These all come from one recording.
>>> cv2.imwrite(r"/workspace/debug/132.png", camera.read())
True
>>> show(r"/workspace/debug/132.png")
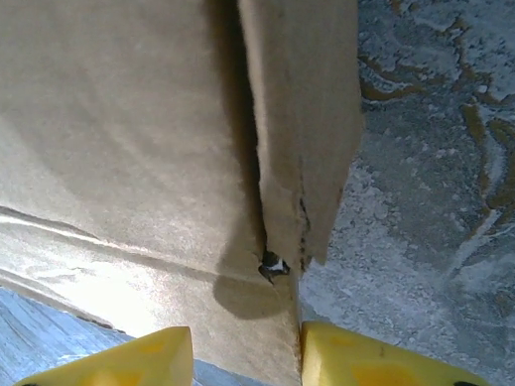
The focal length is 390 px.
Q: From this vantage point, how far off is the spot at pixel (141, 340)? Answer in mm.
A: 81 millimeters
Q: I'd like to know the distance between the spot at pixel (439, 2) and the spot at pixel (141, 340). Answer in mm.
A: 98 millimeters
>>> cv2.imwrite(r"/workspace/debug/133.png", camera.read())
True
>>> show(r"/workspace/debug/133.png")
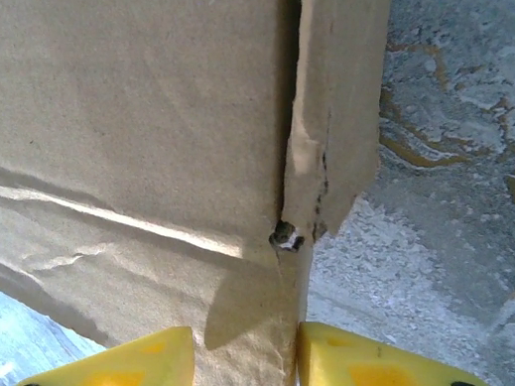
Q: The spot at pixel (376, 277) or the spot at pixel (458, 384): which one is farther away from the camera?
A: The spot at pixel (376, 277)
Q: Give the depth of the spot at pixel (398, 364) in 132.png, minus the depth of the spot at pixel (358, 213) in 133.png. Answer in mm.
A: -50 millimeters
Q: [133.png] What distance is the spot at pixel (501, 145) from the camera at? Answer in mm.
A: 97 millimeters
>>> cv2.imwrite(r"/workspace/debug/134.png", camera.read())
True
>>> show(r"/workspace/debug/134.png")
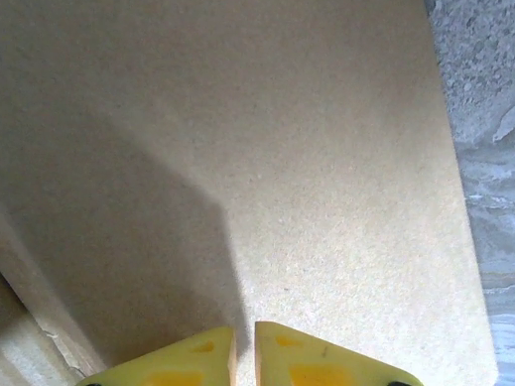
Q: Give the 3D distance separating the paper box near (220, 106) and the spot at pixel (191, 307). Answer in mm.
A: 47 millimeters
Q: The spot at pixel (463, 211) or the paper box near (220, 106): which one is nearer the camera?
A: The paper box near (220, 106)
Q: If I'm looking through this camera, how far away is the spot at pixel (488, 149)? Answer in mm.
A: 161 millimeters
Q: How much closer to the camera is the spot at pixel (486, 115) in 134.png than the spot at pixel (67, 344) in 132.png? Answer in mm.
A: 58 millimeters
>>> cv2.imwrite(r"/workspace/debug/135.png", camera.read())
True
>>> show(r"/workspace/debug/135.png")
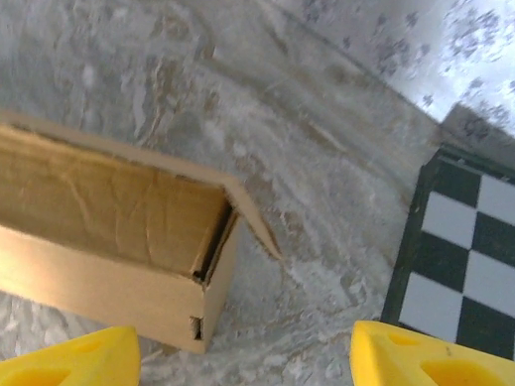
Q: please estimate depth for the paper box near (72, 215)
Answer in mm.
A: 161 millimeters
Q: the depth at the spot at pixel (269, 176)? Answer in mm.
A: 372 millimeters
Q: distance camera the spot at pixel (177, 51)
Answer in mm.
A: 444 millimeters
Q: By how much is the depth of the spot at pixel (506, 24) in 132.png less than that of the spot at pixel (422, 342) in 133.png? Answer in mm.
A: 41 millimeters
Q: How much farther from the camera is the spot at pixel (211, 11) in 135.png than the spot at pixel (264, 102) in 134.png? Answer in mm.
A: 388 millimeters
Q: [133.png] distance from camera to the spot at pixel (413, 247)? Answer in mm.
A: 116 millimeters
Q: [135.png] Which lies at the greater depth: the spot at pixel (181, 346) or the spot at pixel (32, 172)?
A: The spot at pixel (181, 346)
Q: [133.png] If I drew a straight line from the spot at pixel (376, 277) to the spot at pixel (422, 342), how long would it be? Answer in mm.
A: 25 millimeters
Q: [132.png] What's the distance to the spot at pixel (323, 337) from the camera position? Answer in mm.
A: 81 millimeters
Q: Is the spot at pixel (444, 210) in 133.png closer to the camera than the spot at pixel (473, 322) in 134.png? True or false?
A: True
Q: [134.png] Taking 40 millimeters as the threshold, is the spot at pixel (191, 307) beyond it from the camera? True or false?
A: True
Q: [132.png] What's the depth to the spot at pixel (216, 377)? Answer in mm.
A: 166 millimeters
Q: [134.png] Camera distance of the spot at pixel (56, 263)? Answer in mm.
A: 70 millimeters
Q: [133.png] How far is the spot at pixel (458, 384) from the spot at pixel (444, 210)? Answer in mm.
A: 56 millimeters
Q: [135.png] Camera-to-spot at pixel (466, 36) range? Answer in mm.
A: 361 millimeters
